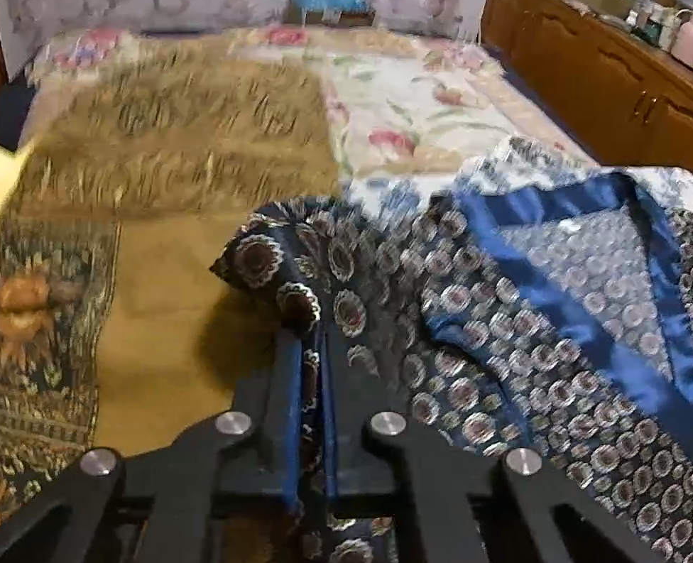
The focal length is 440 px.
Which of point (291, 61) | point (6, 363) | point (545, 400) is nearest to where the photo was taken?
point (6, 363)

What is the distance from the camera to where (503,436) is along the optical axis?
19.0 cm

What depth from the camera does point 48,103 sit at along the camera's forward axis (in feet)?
2.319

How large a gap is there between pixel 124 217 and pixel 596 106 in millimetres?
1765

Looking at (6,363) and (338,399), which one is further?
(6,363)

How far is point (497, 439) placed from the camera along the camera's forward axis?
189 millimetres

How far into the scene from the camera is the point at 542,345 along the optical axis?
0.229 metres

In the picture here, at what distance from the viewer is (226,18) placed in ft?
5.282

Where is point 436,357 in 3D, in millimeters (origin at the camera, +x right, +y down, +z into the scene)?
(45, 38, 213)

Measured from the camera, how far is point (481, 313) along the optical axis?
0.765 feet

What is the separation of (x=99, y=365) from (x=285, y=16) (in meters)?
1.944

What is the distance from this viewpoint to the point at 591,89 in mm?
1404

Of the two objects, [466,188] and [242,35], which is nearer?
[466,188]

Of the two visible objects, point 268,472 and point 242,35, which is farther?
point 242,35

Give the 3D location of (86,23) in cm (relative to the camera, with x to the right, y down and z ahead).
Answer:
(-112.5, -109.5, 139.6)

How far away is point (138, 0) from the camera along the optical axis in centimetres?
140.9

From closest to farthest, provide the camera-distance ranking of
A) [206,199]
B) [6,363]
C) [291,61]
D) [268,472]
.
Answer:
[268,472] → [6,363] → [206,199] → [291,61]

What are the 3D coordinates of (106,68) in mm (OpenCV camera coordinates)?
(-588, -511, 860)

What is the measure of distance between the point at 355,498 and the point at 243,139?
17.2 cm

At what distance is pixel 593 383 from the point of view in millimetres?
218

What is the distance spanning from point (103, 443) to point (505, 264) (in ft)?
0.771

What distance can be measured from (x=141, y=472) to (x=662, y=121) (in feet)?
5.390

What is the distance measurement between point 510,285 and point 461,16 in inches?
84.37
